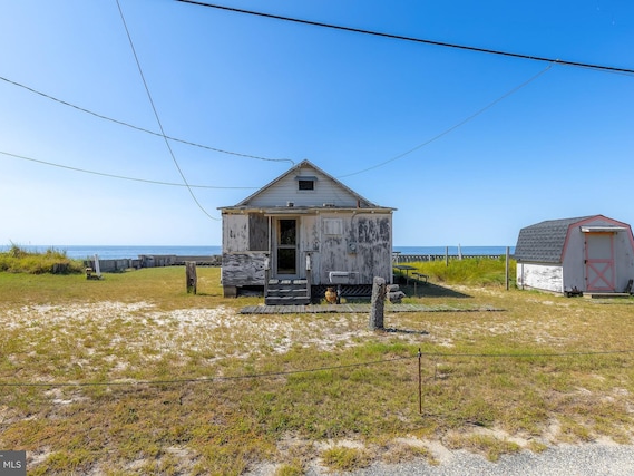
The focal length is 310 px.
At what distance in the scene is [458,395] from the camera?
4.61 metres

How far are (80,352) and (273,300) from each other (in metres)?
6.32

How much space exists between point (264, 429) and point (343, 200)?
1193 centimetres

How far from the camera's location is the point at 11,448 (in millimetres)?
3239

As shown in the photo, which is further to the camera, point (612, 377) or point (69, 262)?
point (69, 262)

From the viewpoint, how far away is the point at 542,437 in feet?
12.1

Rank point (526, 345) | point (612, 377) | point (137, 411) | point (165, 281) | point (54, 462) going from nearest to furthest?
point (54, 462) → point (137, 411) → point (612, 377) → point (526, 345) → point (165, 281)

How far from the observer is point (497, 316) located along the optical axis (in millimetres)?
10071

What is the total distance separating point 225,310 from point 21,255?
20.7m

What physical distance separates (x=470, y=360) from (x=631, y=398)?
6.81 feet

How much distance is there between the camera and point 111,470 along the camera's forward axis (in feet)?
9.62

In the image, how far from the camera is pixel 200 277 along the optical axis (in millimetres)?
21768

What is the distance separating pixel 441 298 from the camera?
13512 millimetres

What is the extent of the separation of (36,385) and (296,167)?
39.0ft

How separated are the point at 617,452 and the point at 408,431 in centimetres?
212

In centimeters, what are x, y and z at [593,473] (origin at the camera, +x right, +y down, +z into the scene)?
(263, 225, 310)

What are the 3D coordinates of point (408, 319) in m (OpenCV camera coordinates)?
(2.74, 2.46, 9.60)

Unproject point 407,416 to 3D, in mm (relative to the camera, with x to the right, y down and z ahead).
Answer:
(1141, 2274, 4046)

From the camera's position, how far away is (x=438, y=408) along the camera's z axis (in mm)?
4237

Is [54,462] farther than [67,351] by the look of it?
No

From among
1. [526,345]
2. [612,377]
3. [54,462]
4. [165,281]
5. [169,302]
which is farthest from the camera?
[165,281]

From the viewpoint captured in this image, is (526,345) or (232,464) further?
(526,345)

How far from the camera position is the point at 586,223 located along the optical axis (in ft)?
46.4
